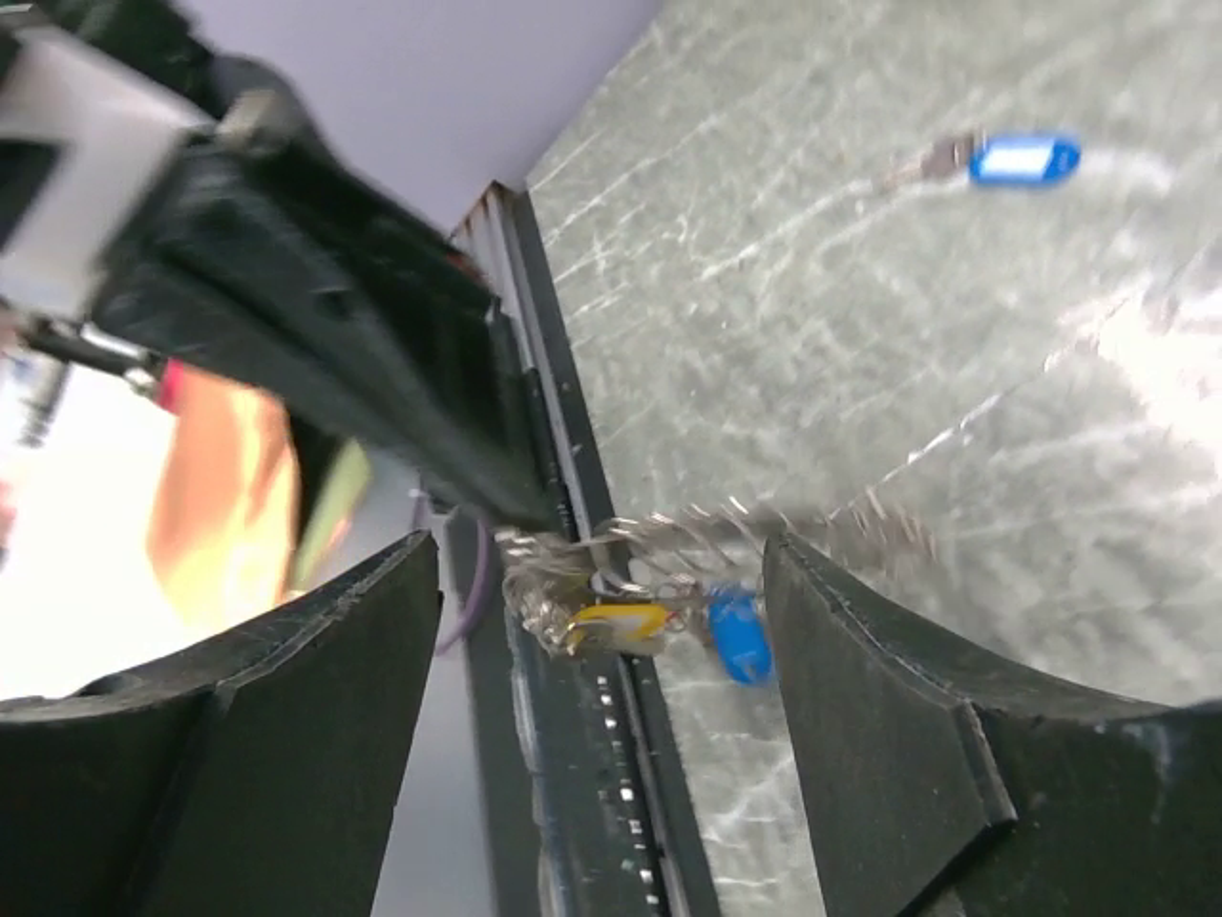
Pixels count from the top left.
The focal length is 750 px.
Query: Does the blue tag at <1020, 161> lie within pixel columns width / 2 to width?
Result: yes
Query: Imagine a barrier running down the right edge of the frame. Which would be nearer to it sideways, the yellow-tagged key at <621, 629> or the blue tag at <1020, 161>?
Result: the blue tag
